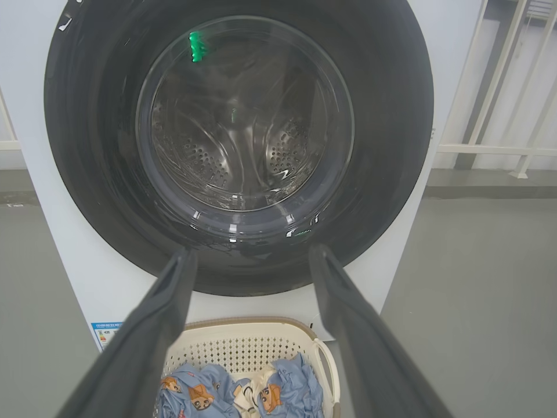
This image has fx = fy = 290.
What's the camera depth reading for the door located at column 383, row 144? Roughly 39.0 cm
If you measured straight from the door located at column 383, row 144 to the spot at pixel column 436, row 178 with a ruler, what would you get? Roughly 121.2 cm
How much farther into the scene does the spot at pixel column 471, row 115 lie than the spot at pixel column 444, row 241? Roughly 26.4 cm
